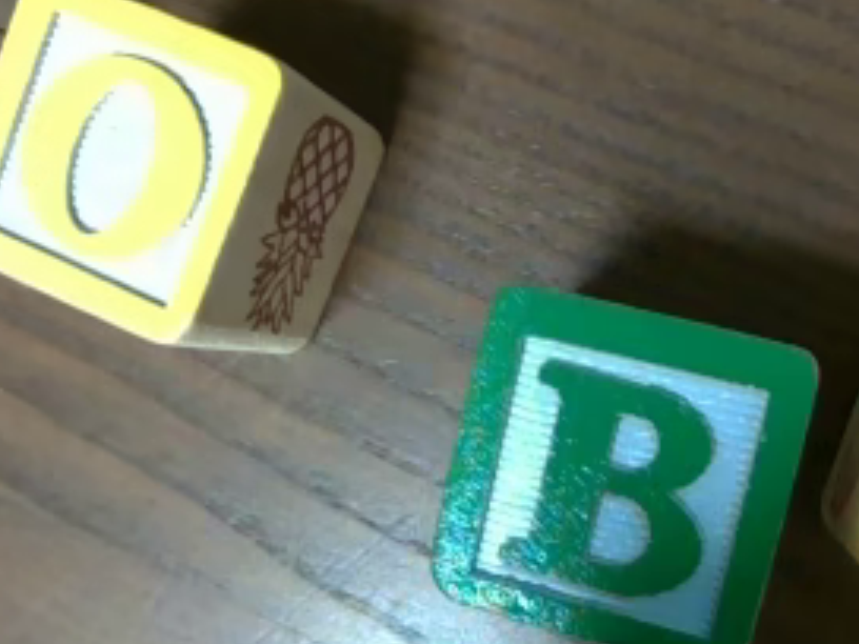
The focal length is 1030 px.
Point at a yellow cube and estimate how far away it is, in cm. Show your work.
Position in the image: (168, 168)
Edge pixels: (105, 321), (217, 36)
Span in pixels = sqrt((217 - 105)^2 + (321 - 36)^2) = 306 px
True span: about 2.9 cm
Depth = focal length * true span / span in pixels = 1030 * 2.9 / 306 = 9.8 cm
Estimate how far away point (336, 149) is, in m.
0.112
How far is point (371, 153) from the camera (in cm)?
12.1
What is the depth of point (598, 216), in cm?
12.1
